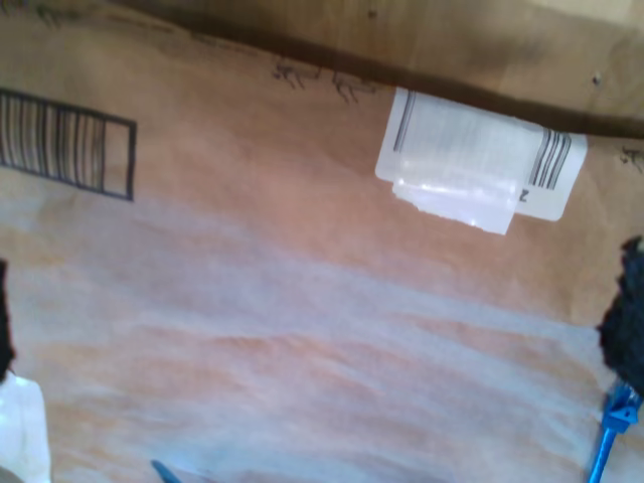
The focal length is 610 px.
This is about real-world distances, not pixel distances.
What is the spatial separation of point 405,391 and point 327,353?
50mm

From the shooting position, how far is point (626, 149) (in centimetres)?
24.3

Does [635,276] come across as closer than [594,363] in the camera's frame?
Yes

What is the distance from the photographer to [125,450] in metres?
0.43

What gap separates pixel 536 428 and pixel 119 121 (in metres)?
0.27

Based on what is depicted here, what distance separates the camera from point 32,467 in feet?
1.58

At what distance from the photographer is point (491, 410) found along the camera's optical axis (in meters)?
0.34

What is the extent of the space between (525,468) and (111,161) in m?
0.28

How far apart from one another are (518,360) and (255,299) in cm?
13.6

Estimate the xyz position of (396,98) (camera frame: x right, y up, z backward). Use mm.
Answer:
(30, 58, -240)

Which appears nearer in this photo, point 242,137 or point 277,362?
point 242,137

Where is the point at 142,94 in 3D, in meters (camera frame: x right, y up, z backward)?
(-0.072, 0.062, -0.252)

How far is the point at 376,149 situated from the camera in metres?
0.24

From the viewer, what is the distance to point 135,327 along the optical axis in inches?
14.12

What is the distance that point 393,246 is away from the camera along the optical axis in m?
0.26

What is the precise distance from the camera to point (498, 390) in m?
0.33

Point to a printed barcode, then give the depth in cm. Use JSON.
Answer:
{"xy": [66, 141], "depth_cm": 27.5}

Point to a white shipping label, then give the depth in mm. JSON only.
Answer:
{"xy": [479, 160], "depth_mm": 242}

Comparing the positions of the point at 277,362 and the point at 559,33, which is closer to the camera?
the point at 559,33
